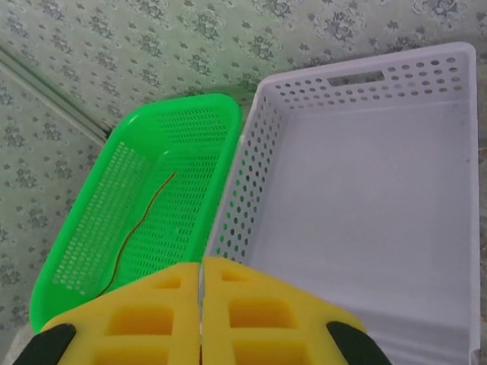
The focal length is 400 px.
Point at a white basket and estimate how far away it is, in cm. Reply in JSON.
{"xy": [350, 199], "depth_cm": 46.8}
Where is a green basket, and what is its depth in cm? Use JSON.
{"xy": [186, 136], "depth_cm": 67.4}
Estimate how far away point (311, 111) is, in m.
0.568
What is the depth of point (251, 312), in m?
0.072
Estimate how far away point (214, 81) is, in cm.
68.0
